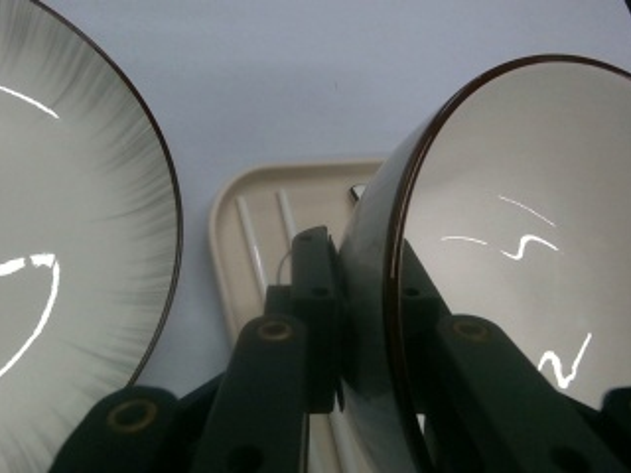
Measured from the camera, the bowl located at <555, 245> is 155 millimetres away.
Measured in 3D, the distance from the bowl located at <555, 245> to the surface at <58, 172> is 185 millimetres.
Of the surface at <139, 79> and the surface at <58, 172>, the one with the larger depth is the surface at <139, 79>.
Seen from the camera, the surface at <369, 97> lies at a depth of 262 millimetres.
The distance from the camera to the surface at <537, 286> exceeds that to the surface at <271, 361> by 96 millimetres.
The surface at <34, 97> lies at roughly 157 millimetres from the camera.
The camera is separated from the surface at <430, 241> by 150 millimetres.
